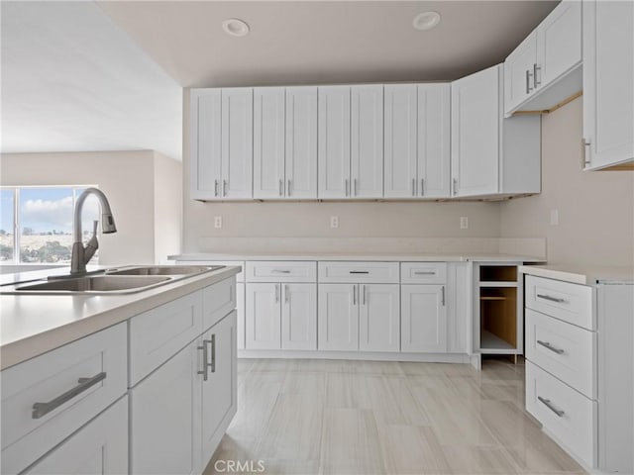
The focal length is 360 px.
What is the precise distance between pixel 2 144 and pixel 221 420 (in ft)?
22.8

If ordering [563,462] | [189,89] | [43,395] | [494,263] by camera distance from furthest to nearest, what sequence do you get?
1. [189,89]
2. [494,263]
3. [563,462]
4. [43,395]

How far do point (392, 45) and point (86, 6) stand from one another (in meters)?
2.16

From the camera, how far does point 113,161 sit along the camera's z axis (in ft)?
21.4

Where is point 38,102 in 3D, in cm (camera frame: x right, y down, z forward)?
(-317, -154, 407)

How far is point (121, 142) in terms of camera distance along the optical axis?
5867mm

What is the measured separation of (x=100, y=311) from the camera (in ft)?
2.58

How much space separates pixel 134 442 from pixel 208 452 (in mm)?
648

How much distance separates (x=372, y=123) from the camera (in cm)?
319

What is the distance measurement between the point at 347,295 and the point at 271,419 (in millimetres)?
1215

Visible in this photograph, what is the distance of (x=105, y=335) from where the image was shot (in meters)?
0.80

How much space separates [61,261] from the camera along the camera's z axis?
6.84 metres

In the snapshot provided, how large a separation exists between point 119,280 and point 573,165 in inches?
111

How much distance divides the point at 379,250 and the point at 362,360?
1.05 m

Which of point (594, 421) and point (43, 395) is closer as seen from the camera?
point (43, 395)

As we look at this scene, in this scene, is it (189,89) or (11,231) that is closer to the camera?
(189,89)

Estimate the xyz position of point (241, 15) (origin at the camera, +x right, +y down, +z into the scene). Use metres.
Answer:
(-0.52, -1.52, 2.46)

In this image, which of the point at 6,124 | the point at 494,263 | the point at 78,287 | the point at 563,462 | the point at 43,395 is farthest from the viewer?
the point at 6,124

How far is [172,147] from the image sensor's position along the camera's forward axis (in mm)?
6324

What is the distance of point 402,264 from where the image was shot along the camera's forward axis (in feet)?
9.65

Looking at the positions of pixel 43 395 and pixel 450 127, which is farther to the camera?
pixel 450 127

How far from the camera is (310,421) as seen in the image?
2.01 meters

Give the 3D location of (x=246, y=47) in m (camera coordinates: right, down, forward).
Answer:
(-0.57, -1.52, 2.87)
